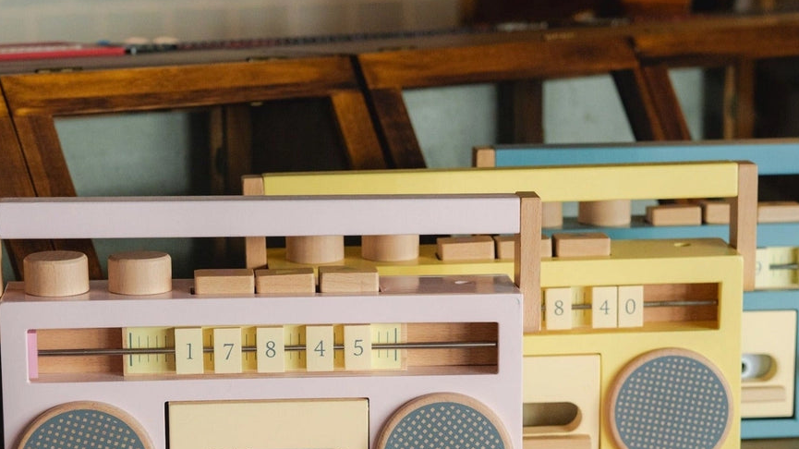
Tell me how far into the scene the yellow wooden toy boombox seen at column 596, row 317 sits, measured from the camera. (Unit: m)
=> around 0.929 metres
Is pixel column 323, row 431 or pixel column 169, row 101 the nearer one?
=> pixel column 323, row 431
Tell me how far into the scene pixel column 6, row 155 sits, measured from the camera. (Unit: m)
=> around 0.973 metres
